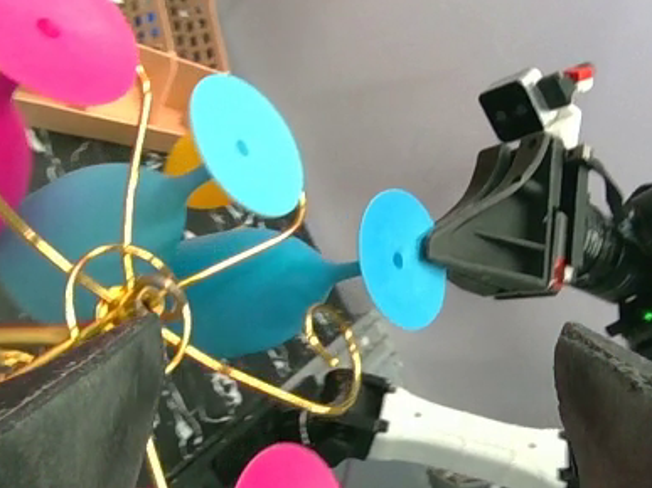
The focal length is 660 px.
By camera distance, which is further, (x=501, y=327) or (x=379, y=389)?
(x=501, y=327)

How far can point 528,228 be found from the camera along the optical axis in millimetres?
396

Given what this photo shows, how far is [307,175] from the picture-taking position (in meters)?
0.960

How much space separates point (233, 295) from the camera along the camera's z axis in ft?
1.255

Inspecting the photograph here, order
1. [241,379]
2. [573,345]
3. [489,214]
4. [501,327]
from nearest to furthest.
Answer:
[573,345] < [241,379] < [489,214] < [501,327]

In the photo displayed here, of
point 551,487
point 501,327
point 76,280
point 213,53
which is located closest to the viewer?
point 76,280

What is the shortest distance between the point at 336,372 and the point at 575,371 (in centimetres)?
55.9

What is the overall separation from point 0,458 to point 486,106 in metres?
0.424

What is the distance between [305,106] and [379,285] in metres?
0.636

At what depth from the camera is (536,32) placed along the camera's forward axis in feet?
2.432

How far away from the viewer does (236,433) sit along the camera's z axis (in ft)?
2.309

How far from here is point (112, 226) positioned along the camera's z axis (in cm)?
34.8

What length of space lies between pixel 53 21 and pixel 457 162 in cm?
63.4

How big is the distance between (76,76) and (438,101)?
0.624 m

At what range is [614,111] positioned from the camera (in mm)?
725

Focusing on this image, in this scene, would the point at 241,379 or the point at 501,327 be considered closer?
the point at 241,379

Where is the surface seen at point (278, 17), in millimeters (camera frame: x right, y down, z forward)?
(-63, -308, 904)

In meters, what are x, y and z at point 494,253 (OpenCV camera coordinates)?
(0.099, 0.005, 0.382)

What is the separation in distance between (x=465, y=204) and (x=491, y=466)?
345 mm

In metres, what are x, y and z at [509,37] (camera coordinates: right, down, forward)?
(0.214, -0.240, 0.758)

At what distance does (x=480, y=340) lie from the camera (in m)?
0.905

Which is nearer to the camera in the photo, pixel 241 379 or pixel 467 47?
pixel 241 379

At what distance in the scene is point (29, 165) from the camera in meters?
0.333
